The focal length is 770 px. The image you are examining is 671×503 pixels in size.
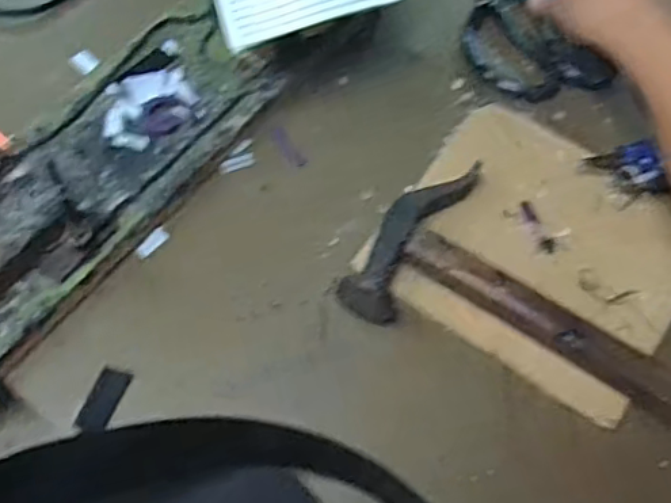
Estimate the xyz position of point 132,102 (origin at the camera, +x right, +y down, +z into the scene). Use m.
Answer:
(-0.131, -0.096, 0.475)

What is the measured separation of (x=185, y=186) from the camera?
45.7cm

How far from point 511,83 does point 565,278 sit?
0.480 feet

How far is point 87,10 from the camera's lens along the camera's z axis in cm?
54.3

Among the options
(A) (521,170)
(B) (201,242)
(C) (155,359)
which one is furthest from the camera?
(A) (521,170)

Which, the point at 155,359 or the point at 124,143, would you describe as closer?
the point at 155,359

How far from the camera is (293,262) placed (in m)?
0.45

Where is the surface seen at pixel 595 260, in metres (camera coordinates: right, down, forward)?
(0.146, 0.004, 0.474)

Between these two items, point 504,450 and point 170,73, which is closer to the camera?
point 504,450

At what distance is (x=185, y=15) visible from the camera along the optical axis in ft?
1.72

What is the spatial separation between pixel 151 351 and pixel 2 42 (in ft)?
0.90

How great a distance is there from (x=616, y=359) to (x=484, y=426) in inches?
2.96

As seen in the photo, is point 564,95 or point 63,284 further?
point 564,95

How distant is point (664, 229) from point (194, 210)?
273mm

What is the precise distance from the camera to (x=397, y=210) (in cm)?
44.5

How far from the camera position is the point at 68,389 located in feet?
1.27

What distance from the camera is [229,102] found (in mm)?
484

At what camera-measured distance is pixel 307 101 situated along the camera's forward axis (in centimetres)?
51.3

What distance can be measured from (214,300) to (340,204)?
10.3 centimetres

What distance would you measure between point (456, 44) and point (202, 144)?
0.20 meters

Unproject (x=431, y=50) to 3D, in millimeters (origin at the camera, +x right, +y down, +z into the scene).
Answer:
(65, -140, 544)

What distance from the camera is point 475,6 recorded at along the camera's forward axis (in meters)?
0.57

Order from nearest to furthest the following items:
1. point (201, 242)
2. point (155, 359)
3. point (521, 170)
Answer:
point (155, 359) → point (201, 242) → point (521, 170)
